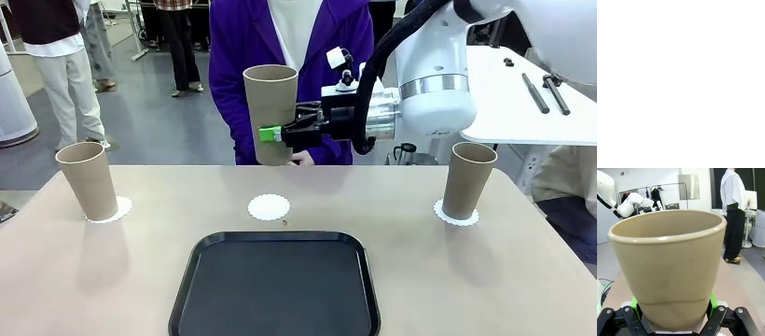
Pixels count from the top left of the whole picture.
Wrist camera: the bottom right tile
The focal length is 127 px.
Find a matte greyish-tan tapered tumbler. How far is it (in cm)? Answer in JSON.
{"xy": [670, 266], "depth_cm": 6.2}
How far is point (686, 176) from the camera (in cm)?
321.3
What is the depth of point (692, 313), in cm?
9.2
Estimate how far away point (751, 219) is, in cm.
270.3
